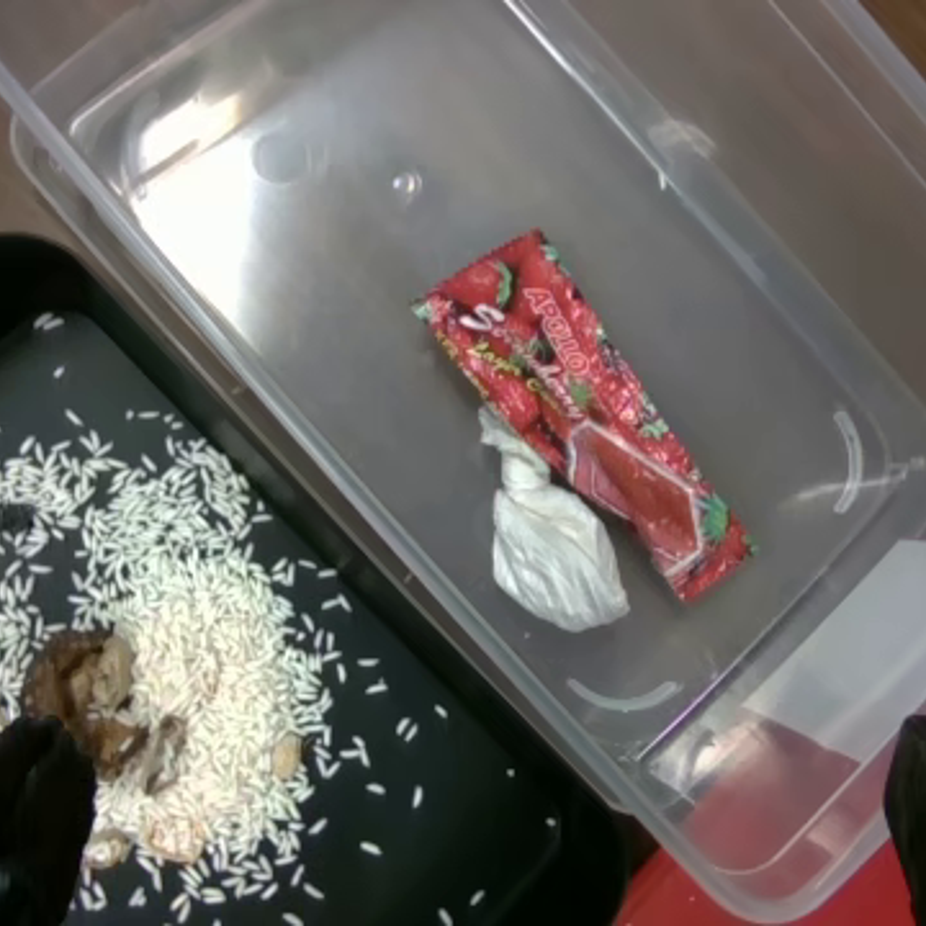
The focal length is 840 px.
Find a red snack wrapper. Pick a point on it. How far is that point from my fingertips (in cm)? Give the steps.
Where the fingertips would meet: pixel (483, 760), depth ≈ 9.5 cm
Red snack wrapper: pixel (508, 312), depth ≈ 28.1 cm
Ahead = object depth − fingertip depth = 28.1 − 9.5 = 18.6 cm
Right of the fingertips ≈ 0.6 cm
Down from the fingertips ≈ -8.5 cm
Total distance = √(ahead² + right² + down²) = √(18.6² + 0.6² + (-8.5)²) = 20.5 cm
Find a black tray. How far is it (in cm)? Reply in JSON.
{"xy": [508, 837], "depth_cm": 27.6}
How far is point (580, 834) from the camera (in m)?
0.276
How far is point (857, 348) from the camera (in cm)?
31.5
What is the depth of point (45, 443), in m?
0.266
